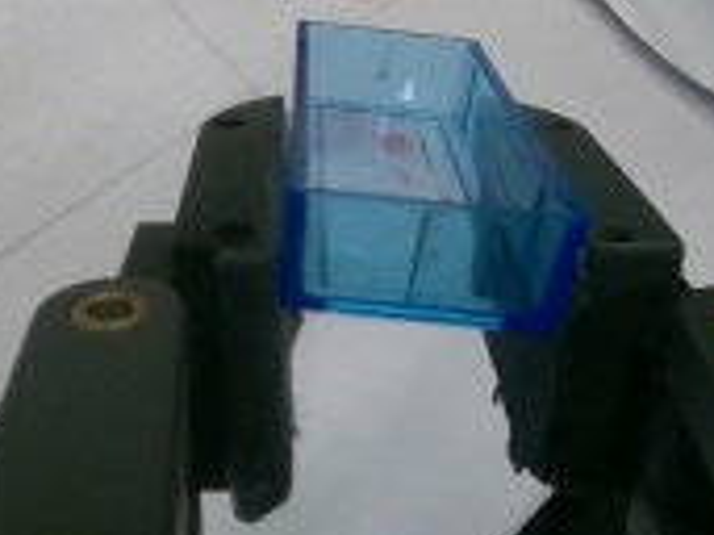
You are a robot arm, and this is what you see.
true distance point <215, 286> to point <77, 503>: 30 millimeters
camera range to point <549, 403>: 93 millimeters
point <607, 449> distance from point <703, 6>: 197 millimeters
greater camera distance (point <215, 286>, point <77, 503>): point <215, 286>
